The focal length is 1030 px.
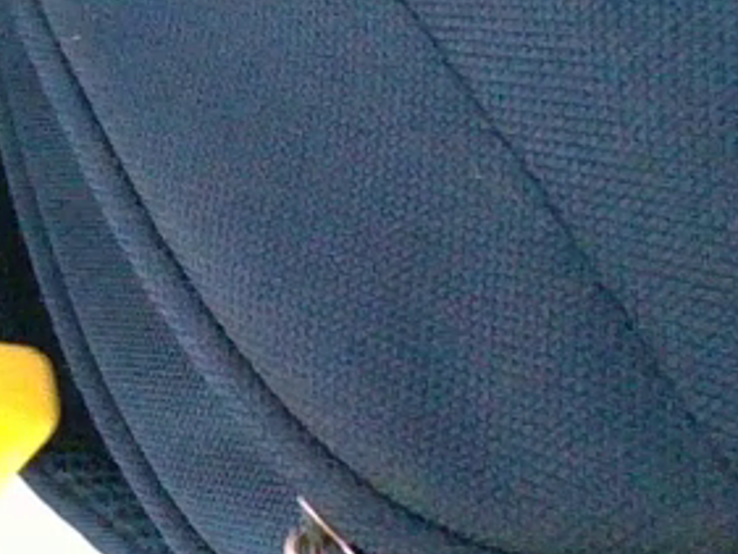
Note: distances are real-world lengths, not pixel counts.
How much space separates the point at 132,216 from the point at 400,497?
0.041 meters

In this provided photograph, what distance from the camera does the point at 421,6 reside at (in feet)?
0.289

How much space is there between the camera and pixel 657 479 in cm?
7.7

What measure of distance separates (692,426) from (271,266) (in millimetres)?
39

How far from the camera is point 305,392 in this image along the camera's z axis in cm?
9.1

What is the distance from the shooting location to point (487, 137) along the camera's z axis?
8.5 cm

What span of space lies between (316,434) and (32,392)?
0.095 metres

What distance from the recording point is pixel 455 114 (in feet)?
0.283

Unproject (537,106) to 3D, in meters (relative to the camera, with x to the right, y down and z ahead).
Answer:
(0.013, -0.013, 0.083)

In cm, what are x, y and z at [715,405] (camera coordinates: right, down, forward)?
(2.5, 0.9, 7.5)

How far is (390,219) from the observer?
8.8 centimetres

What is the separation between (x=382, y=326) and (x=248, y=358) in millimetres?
15

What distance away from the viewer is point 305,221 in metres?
0.092

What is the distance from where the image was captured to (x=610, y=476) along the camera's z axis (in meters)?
0.079

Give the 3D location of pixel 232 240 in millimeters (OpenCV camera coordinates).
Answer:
(-13, -3, 96)

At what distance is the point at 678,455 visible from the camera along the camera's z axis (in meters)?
0.076
